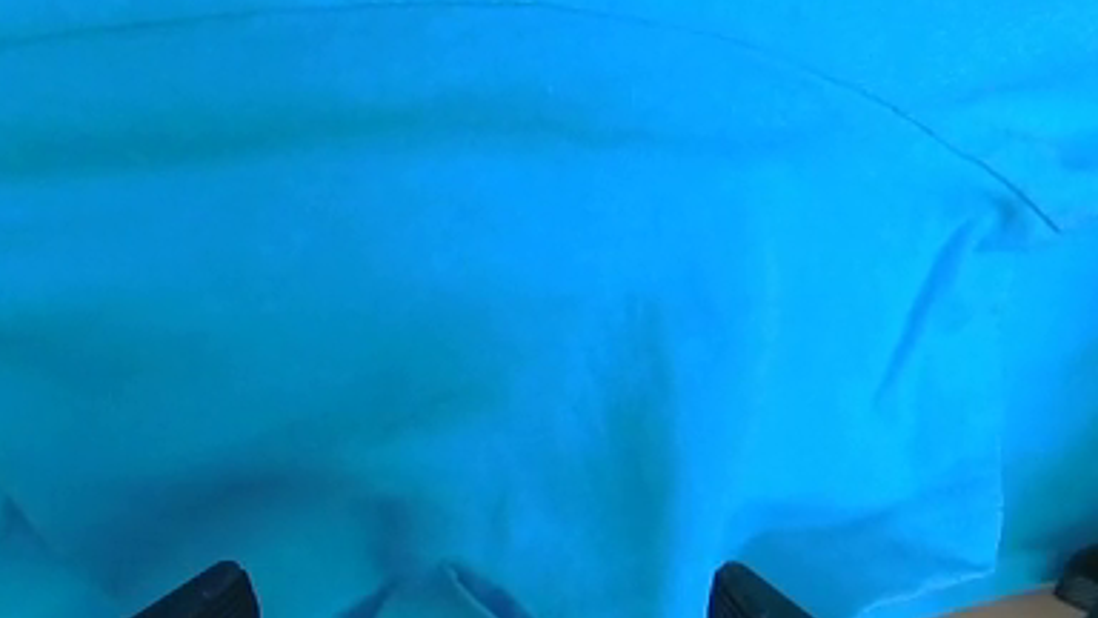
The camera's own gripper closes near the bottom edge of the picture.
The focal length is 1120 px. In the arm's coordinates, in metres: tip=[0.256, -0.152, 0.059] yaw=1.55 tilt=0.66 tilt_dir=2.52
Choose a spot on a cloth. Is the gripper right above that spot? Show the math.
Cloth: pixel (487, 193)
Going straight down, the gripper lands at: (396, 499)
Offset right in the image ≈ 0.016 m
Offset up in the image ≈ 0.047 m
Image right, in the arm's axes = (cos(yaw), sin(yaw)) = (cos(1.55), sin(1.55)) = (0.021, 1.000)
Image up, in the arm's axes = (-sin(yaw), cos(yaw)) = (-1.000, 0.021)
Move = offset right * image right + offset up * image up = 0.016 * (0.021, 1.000) + 0.047 * (-1.000, 0.021) = (-0.047, 0.017) m
Target = tip + move = (0.256, -0.152) + (-0.047, 0.017) = (0.209, -0.135) m
Length of the move = sqrt((-0.047)^2 + 0.017^2) = 0.050 m
Lined up (within 0.02 m)? 0.050 >= 0.02, so no
